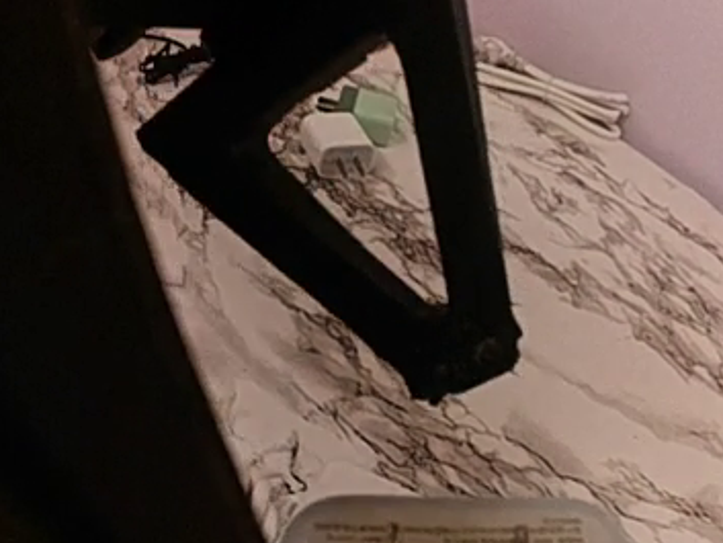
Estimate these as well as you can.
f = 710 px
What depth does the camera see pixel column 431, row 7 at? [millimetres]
107 millimetres
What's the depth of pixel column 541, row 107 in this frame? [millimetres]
646 millimetres
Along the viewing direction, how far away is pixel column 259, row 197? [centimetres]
12.5 centimetres
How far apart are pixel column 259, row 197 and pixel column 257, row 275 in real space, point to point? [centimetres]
28.6 centimetres
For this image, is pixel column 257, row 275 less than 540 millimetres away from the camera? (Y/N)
Y
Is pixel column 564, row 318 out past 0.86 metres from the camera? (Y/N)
N
